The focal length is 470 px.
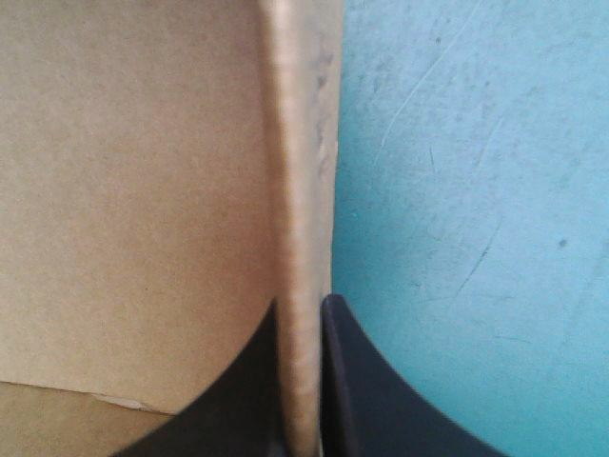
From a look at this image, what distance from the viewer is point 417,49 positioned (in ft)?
0.750

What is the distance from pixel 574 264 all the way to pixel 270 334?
0.201 meters

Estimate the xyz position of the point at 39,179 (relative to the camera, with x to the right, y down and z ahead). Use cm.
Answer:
(-10.4, -1.1, 18.8)

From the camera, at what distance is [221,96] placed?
168 mm

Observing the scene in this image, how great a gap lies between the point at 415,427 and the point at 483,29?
206mm

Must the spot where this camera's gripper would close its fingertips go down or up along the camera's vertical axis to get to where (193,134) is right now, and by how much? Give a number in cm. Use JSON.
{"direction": "up", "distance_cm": 5.9}

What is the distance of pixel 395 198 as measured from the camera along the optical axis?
0.242 m

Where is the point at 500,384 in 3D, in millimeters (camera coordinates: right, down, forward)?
(104, 94, 250)

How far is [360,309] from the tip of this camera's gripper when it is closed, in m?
0.136

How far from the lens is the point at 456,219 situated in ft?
0.790

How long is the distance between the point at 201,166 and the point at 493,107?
0.145 m

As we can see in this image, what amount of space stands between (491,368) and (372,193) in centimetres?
11.2

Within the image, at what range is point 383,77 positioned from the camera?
0.764 feet

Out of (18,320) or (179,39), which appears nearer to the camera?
(179,39)

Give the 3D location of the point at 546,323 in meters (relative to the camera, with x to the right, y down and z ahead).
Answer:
(0.125, 0.060, 0.244)

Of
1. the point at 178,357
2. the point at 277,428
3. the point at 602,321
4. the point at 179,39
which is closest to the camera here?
the point at 277,428

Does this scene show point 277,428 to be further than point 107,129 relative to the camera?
No

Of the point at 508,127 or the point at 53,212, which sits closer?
the point at 53,212

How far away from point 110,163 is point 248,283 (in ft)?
0.232

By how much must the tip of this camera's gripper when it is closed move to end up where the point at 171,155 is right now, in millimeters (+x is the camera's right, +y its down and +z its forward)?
(-51, -51, 55)

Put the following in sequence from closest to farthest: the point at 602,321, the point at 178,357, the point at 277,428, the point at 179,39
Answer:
the point at 277,428 < the point at 179,39 < the point at 178,357 < the point at 602,321

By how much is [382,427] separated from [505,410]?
8.77 inches

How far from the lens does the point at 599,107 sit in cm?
22.5

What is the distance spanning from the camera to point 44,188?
7.43 inches

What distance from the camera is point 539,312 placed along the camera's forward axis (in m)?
0.243

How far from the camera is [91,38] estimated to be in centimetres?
17.1

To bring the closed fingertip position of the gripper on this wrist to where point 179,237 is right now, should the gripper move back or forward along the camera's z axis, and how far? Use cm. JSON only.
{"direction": "forward", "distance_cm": 6.3}
